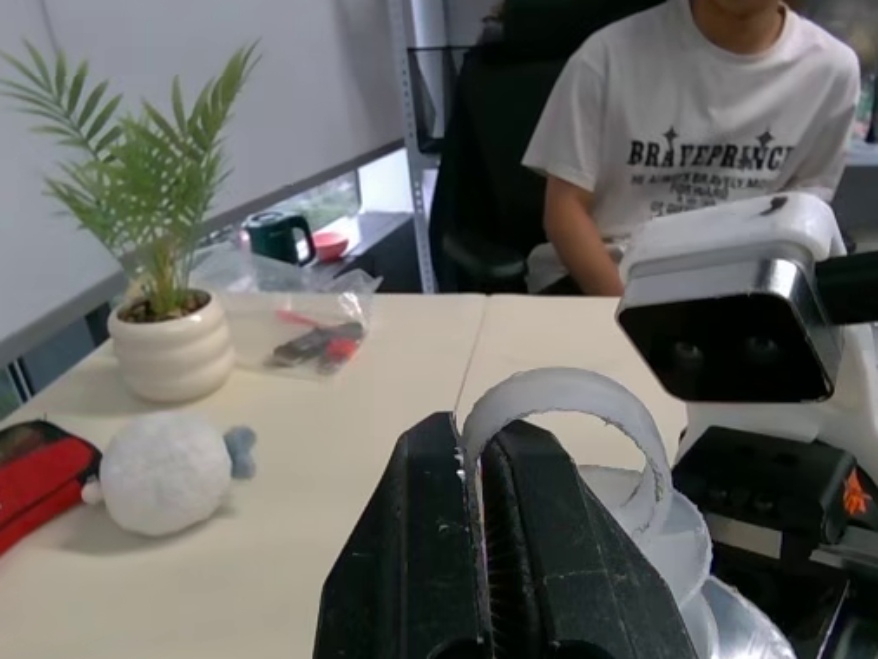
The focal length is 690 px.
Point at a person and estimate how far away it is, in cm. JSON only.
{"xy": [698, 122], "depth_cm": 105.5}
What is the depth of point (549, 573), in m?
0.07
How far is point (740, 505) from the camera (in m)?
0.15
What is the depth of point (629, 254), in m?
0.16
